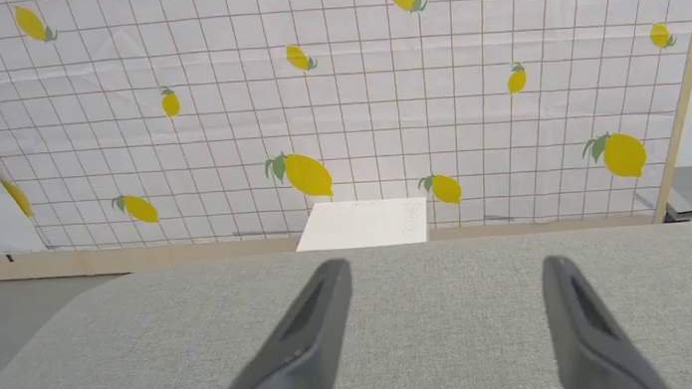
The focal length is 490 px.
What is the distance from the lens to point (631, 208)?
88.0 centimetres

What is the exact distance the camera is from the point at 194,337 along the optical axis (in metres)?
0.360

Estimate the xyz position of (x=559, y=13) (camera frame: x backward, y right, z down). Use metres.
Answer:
(-0.745, 0.334, -0.289)

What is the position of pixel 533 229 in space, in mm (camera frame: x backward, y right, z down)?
(-927, 373, 66)

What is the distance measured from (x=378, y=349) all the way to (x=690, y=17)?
2.530ft

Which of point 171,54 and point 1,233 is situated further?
point 1,233

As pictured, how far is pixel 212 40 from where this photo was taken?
0.841 metres

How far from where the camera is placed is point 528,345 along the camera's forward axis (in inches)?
11.21

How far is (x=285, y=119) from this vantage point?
891 millimetres

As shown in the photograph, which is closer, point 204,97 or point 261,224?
point 204,97

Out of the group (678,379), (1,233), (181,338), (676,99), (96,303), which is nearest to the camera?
(678,379)

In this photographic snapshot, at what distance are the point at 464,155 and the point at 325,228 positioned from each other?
0.286m

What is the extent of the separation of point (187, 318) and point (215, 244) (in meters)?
0.677

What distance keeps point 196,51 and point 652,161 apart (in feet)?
2.693

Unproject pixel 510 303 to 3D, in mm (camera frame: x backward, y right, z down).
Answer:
(-324, 115, 76)

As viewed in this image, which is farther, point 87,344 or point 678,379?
point 87,344

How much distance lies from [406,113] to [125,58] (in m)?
0.467

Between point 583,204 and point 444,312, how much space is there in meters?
0.689

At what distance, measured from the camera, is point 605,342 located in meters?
0.077

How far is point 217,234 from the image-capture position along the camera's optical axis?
1033mm

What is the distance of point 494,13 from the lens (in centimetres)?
76.1

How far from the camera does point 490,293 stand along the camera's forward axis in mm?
338

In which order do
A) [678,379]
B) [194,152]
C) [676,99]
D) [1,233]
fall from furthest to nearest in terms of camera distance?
1. [1,233]
2. [194,152]
3. [676,99]
4. [678,379]
